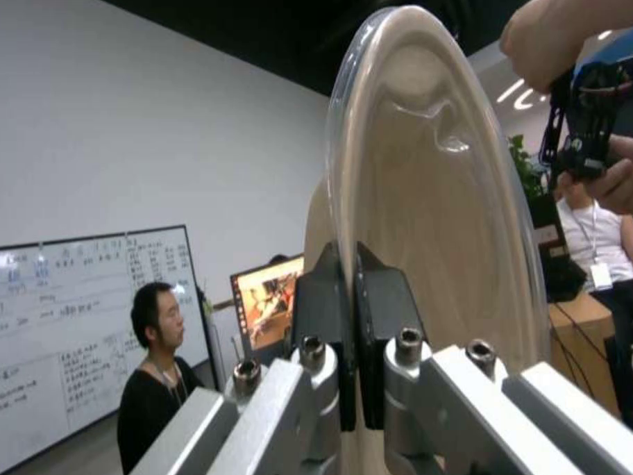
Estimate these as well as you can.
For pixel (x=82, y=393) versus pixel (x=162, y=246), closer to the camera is pixel (x=82, y=393).
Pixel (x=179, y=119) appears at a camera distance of 3.11 meters.
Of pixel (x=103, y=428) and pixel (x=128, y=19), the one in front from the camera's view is pixel (x=103, y=428).
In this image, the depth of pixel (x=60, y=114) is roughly 2.28 meters.
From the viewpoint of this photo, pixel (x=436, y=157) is 0.19 meters away.
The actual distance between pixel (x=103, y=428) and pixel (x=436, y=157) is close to 2.68 meters.
